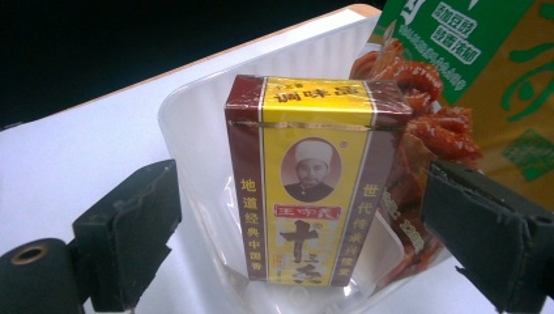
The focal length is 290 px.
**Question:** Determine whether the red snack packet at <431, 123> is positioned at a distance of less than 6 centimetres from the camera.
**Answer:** no

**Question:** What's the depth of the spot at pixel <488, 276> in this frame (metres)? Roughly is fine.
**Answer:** 0.07 metres

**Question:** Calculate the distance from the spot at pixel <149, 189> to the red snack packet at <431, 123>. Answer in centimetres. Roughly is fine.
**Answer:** 12 centimetres

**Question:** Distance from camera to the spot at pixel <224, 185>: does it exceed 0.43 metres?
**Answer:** no

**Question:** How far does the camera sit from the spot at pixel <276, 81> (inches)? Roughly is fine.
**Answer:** 4 inches

